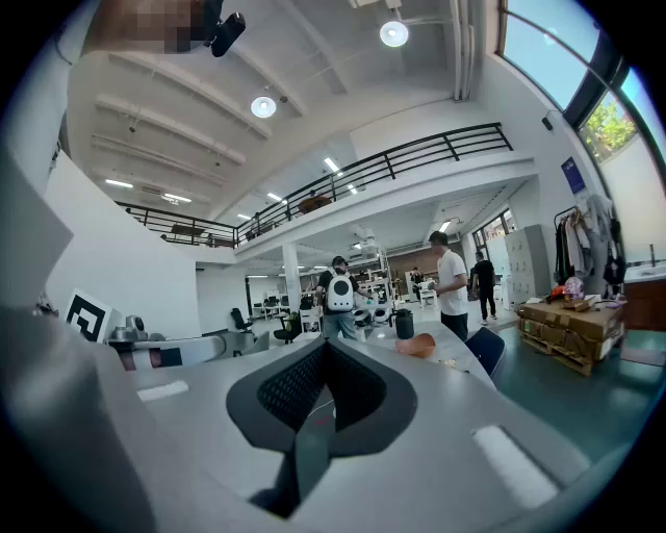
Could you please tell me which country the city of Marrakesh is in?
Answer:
Marrakesh is in Morocco.
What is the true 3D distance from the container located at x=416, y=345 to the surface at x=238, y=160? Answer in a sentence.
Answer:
The 3D distance between the container located at x=416, y=345 and the surface at x=238, y=160 comes to 22.3 feet.
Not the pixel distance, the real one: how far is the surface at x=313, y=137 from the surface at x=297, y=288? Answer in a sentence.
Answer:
As the crow flies, the surface at x=313, y=137 to the surface at x=297, y=288 is 13.0 feet.
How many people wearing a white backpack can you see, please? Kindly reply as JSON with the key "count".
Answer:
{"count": 1}
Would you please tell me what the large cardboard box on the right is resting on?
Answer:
A wooden pallet.
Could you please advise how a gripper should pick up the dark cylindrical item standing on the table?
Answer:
Grip its sides, keeping it upright.
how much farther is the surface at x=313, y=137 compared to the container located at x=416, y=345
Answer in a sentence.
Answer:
From the camera, the surface at x=313, y=137 is more distant than the container located at x=416, y=345 by 9.0 feet.
